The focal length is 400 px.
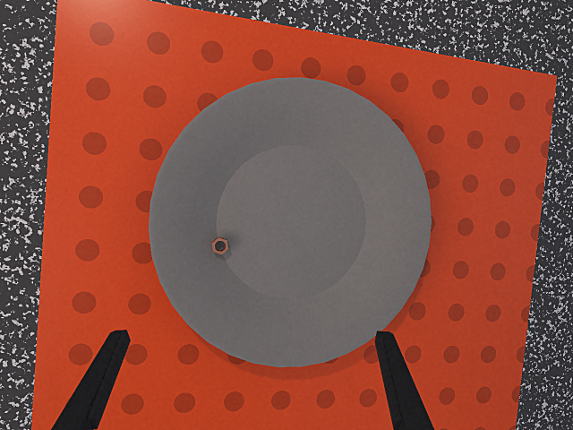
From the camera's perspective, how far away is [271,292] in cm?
27.0

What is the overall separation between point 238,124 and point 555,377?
32.4 centimetres

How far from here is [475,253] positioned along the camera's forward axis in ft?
1.01

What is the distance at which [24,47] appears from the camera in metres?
0.23

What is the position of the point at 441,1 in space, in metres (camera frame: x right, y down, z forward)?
(0.111, -0.152, 0.288)

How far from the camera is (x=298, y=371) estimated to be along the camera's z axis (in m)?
0.28

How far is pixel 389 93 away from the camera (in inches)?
11.16

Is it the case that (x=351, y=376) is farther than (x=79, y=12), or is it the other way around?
(x=351, y=376)

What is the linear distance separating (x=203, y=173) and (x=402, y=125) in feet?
0.47

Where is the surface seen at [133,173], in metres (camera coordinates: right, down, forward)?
(-0.095, -0.026, 0.250)

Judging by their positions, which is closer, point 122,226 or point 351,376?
point 122,226

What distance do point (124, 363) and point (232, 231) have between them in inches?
4.24

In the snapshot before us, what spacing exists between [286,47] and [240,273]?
152mm

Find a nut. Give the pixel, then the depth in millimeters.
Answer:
(219, 251), 254 millimeters

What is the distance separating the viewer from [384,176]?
0.898 feet

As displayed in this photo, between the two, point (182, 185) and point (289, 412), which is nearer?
point (182, 185)

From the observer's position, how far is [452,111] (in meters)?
0.29

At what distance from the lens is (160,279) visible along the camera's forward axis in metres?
0.24

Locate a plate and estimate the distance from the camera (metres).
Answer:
(290,222), 0.270 metres
